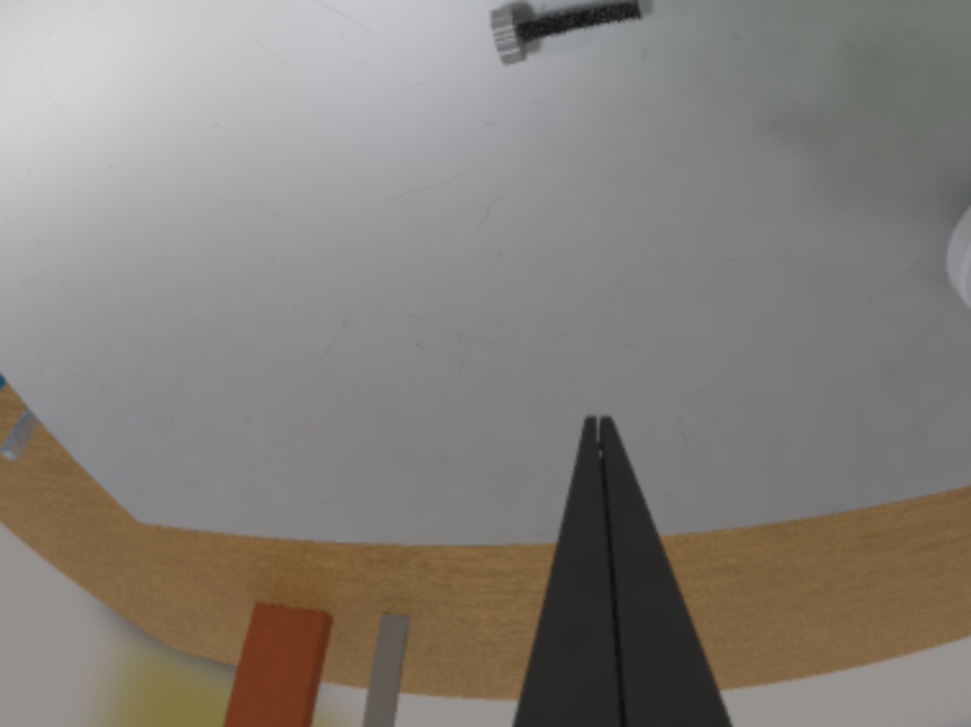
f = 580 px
> Which way should the end effector shift to line up with the bolt, left or right?
1. right 2. left
2. left
> My fingers vs point x=408, y=103: how far apart, left to right?
1. 0.074 meters right 2. 0.074 meters left
2. 0.074 meters left
> Are the gripper fingertips closer than 0.16 meters to point x=498, y=428?
1. Yes 2. No
2. No
